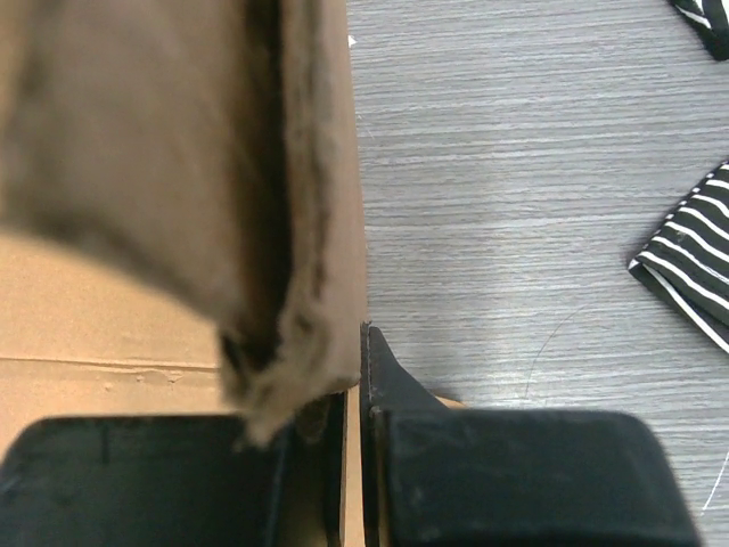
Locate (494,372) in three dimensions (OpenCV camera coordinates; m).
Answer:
(0.061, 0.041, 0.199)

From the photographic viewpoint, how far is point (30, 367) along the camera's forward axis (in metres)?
0.209

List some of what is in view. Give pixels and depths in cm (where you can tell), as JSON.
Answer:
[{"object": "paper box", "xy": [306, 171]}, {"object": "striped cloth", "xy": [695, 268], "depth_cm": 18.7}]

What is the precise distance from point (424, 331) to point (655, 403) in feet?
0.347

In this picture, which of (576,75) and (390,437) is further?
(576,75)

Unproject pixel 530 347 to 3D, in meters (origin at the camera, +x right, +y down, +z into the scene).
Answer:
(0.077, 0.030, 0.199)

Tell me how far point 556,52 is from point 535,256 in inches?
3.95

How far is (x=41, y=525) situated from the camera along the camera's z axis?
0.030 meters

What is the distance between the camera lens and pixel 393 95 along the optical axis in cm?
21.5

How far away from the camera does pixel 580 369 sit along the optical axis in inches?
7.76

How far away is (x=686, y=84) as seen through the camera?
209 mm

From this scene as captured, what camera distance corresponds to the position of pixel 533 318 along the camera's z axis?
0.658ft

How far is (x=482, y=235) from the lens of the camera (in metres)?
0.206

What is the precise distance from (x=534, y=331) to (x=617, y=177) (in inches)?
3.23

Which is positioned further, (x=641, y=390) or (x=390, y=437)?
(x=641, y=390)

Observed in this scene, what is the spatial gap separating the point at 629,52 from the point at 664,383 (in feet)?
0.509

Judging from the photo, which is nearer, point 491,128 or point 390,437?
point 390,437

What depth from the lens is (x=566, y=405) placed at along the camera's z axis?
196mm
